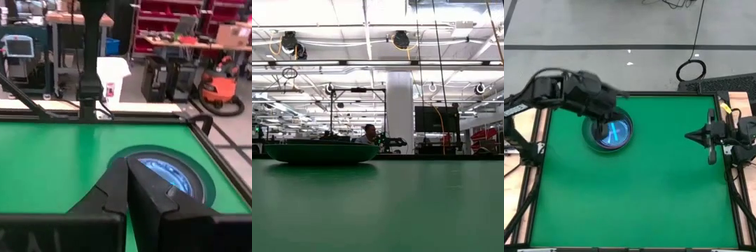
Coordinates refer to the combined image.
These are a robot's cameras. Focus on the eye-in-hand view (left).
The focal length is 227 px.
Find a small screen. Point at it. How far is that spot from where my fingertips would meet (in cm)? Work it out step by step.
Where the fingertips would meet: at (124, 166), depth ≈ 10.9 cm
Small screen: at (19, 47), depth ≈ 247.4 cm
Ahead = object depth − fingertip depth = 247.4 − 10.9 = 236.5 cm
Right of the fingertips ≈ -91.3 cm
Down from the fingertips ≈ -89.1 cm
Straight-line distance = √(ahead² + right² + down²) = √(236.5² + (-91.3)² + (-89.1)²) = 268.7 cm
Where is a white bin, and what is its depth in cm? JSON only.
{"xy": [112, 75], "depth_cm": 236.0}
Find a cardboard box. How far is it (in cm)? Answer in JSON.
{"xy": [233, 35], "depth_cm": 277.8}
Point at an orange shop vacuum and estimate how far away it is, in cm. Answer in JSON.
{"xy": [219, 94], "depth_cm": 289.0}
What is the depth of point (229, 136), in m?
2.390
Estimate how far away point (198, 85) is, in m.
3.172
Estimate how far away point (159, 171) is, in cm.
53.4
